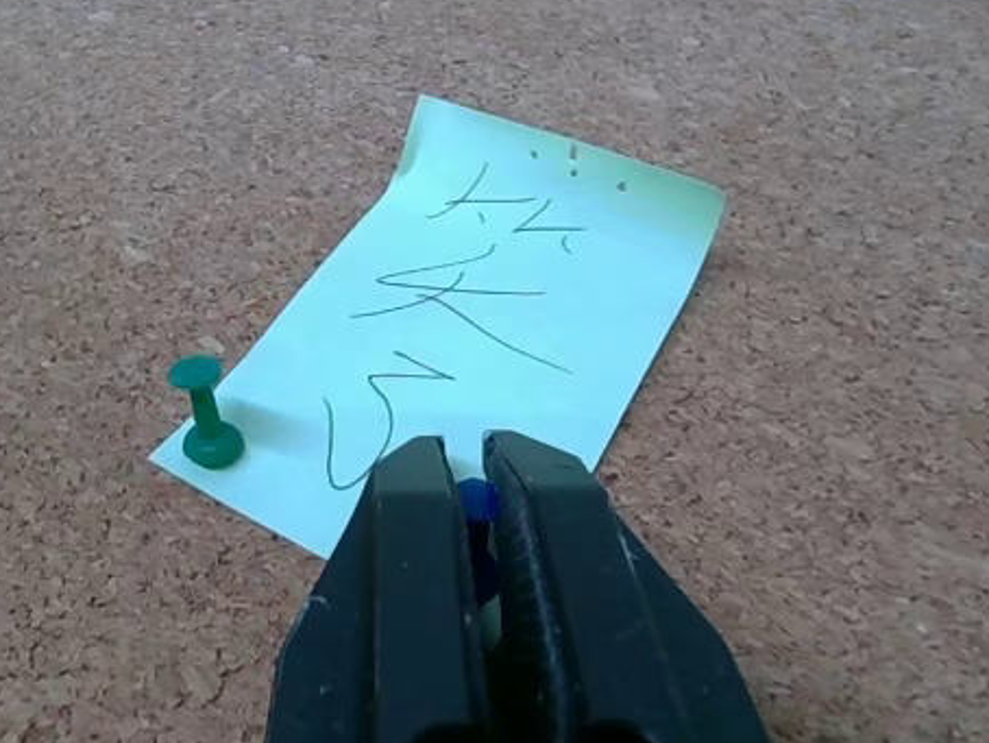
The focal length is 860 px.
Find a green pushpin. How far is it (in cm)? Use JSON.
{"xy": [208, 410], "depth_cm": 10.7}
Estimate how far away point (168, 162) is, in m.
0.153
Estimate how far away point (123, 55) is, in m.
0.179
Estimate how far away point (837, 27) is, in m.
0.166
